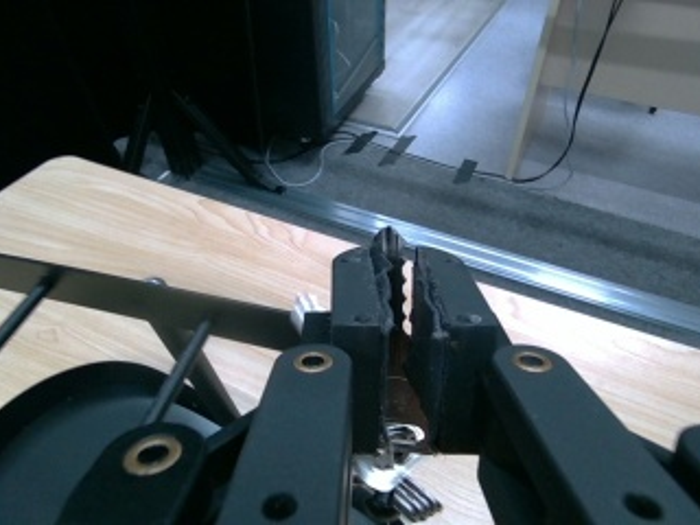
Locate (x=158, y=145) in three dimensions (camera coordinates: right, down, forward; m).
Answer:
(-0.696, -0.426, 1.733)

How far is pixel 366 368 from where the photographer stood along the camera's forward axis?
0.079 metres

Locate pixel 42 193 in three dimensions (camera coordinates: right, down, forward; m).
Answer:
(-0.328, -0.074, 0.508)

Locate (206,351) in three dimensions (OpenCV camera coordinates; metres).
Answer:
(-0.109, 0.067, 0.363)

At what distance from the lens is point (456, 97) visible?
1.999m

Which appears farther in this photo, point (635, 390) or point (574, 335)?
point (574, 335)

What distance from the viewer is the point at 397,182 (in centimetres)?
160.7

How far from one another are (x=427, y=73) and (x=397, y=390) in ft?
7.442

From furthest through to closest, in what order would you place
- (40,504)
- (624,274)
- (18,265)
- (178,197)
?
(624,274), (178,197), (40,504), (18,265)

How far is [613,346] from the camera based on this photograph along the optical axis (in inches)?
13.86

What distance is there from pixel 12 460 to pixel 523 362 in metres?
0.360

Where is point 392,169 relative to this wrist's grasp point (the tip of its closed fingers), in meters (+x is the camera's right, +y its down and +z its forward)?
(0.139, -0.331, 1.547)

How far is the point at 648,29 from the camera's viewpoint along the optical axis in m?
1.127

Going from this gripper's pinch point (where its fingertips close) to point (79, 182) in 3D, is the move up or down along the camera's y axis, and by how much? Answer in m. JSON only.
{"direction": "up", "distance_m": 0.093}

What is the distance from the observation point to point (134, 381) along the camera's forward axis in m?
0.329

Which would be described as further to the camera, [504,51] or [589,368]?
[504,51]

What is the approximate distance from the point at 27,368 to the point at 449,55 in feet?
7.611

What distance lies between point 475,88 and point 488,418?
7.152 feet

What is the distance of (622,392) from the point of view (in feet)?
1.071

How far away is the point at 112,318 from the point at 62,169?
24.9 centimetres

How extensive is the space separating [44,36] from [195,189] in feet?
1.893

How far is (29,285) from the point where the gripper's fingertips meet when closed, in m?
0.125

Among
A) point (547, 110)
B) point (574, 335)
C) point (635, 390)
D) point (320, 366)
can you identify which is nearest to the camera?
point (320, 366)

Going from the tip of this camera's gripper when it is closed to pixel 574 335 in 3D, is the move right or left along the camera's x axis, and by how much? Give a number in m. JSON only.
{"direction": "right", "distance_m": 0.161}

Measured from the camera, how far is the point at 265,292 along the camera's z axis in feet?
1.314

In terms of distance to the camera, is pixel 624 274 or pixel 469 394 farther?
pixel 624 274

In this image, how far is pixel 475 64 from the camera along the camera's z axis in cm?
221.2
